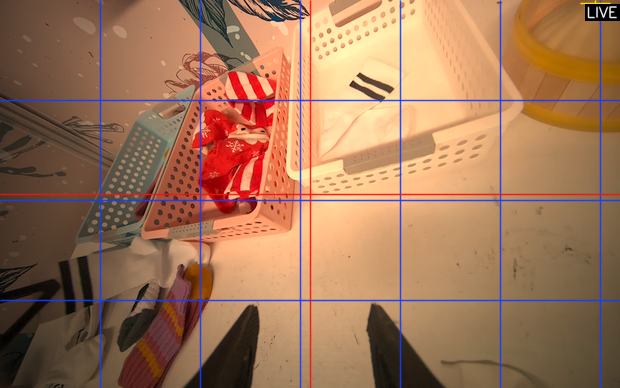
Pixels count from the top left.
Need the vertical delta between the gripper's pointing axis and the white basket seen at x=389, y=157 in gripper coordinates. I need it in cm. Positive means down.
-2.5
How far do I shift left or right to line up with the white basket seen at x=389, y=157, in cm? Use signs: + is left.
-6.9
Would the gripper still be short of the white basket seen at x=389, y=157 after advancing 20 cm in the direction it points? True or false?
False
